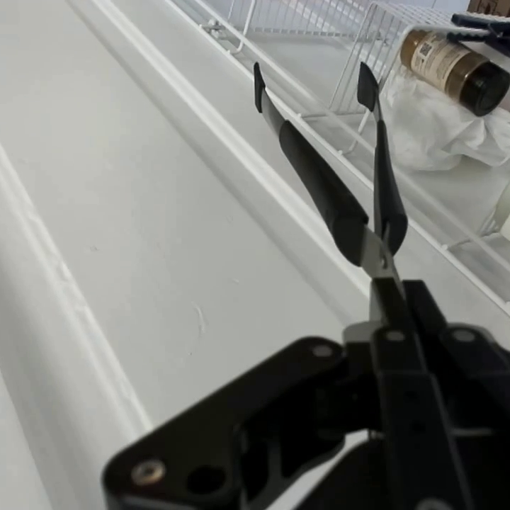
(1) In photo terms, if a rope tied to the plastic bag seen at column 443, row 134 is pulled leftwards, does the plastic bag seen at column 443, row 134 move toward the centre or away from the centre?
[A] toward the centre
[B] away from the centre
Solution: A
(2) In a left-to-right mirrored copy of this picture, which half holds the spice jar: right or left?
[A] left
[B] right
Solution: A
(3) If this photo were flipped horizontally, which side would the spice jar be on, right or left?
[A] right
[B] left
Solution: B
